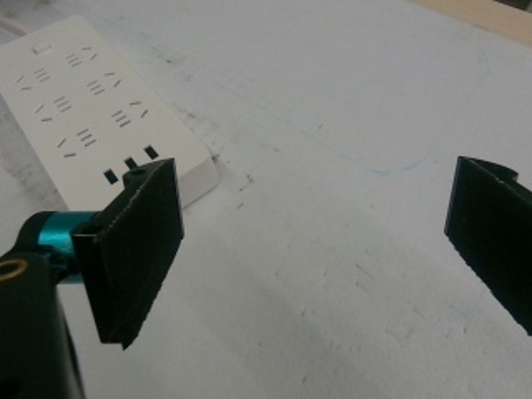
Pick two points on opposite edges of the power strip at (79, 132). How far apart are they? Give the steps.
True size ≈ 8.5 cm
Edges: (39, 157), (152, 90)
Size in the image = sqrt((152 - 39)^2 + (157 - 90)^2) = 131 px
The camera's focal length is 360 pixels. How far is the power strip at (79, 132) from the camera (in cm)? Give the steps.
Distance = focal length * true size / size in the image = 360 * 8.5 / 131 = 23.4 cm
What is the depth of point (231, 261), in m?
0.217
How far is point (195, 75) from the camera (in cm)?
30.9
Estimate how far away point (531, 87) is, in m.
0.287
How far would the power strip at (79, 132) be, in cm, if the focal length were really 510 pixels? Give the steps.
Distance = focal length * true size / size in the image = 510 * 8.5 / 131 = 33.1 cm
